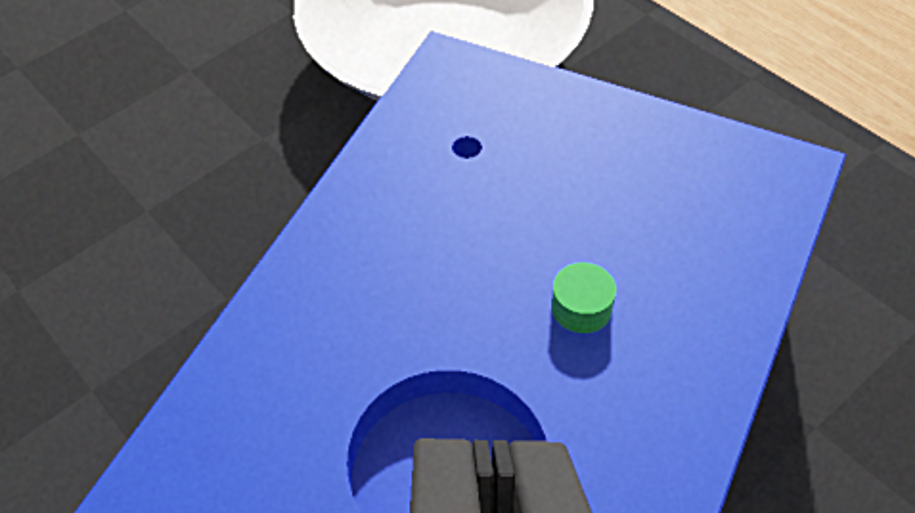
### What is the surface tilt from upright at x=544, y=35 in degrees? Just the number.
50

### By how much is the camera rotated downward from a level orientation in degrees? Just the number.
54

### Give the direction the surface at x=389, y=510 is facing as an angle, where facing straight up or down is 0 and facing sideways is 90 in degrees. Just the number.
0

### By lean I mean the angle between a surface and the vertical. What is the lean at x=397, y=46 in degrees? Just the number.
90

